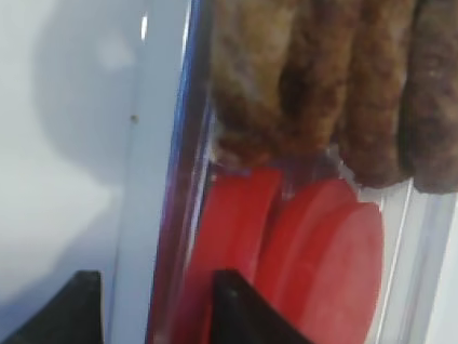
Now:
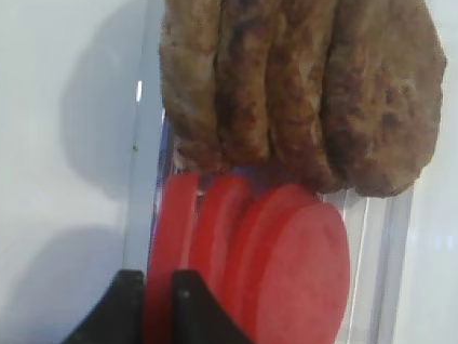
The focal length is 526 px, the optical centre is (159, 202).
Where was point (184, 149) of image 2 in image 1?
[227, 141]
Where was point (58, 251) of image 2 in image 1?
[32, 254]
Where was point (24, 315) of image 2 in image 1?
out of view
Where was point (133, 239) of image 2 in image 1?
[129, 238]
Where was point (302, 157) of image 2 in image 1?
[372, 151]
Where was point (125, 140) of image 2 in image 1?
[122, 109]
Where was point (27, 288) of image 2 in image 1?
out of view
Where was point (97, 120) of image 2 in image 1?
[85, 81]
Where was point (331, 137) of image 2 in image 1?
[410, 125]
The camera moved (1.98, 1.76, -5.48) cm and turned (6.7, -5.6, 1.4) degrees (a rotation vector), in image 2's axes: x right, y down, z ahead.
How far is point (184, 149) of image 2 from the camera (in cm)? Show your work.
Match in image 1: (227, 141)
Lens distortion: small
With the camera's turn undone = (227, 141) rotated by (-6.7, 5.6, -1.4) degrees = (279, 200)
Shift in x = 279 - 184 = 95 px
Pixels from centre = 279 - 159 = 120 px
Depth = (focal length * move right - pixels from centre * move ahead) / shift = (526 * 1.98 - 120 * (-5.48)) / 95 = (1041.48 - (-657.6)) / 95 = 1699.08 / 95 = 17.9 cm
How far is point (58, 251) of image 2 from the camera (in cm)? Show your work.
Match in image 1: (32, 254)
Lens distortion: small
With the camera's turn undone = (32, 254) rotated by (-6.7, 5.6, -1.4) degrees = (86, 318)
Shift in y = 318 - 251 = 67 px
Pixels from centre = 318 - 202 = 116 px
Depth = (focal length * move down - pixels from centre * move ahead) / shift = (526 * 1.76 - 116 * (-5.48)) / 67 = (925.76 - (-635.68)) / 67 = 1561.44 / 67 = 23.3 cm
